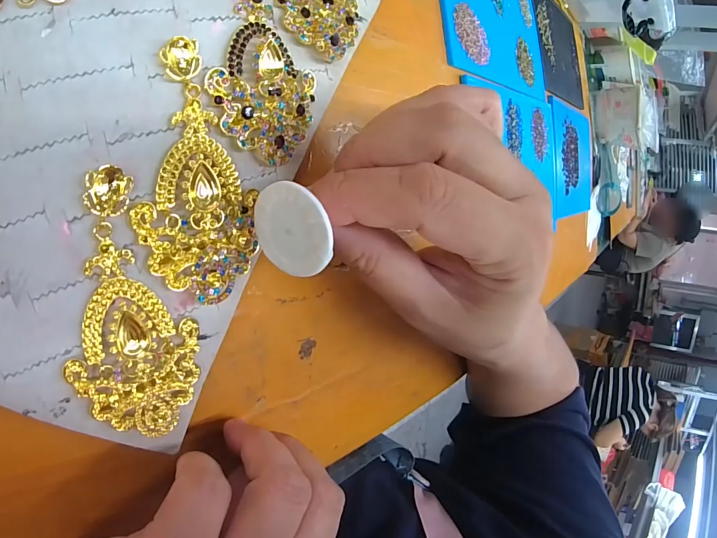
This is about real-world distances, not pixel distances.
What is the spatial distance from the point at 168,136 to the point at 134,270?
0.140 feet

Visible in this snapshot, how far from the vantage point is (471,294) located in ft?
0.48

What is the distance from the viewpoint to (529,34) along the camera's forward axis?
0.34 metres

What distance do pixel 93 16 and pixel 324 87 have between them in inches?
3.72

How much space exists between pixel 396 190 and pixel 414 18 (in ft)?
0.53

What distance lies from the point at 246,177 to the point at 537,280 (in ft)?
0.35

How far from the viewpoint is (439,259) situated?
15.4 centimetres

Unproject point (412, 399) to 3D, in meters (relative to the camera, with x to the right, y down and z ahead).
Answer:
(0.036, 0.084, 0.256)

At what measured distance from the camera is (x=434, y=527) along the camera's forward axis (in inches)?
8.25

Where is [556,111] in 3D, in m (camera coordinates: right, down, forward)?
(0.227, -0.172, 0.400)

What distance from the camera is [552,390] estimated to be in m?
0.28

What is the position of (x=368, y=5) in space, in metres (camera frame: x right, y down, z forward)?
(0.007, -0.124, 0.166)

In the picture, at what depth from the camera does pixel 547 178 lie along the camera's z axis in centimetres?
38.4

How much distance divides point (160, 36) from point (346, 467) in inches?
9.11

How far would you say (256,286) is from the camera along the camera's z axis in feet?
0.51

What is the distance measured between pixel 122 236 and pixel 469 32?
257 mm

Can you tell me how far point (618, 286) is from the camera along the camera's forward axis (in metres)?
6.22

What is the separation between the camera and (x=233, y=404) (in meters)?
0.15
